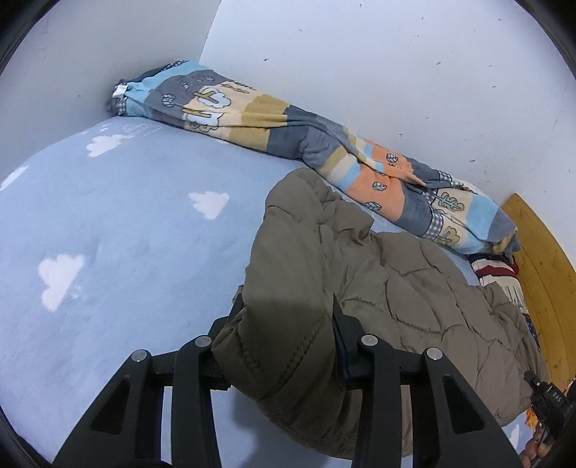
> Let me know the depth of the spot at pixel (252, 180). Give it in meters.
0.487
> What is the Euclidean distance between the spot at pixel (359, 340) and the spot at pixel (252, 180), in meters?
0.460
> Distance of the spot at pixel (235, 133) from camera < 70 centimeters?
yep
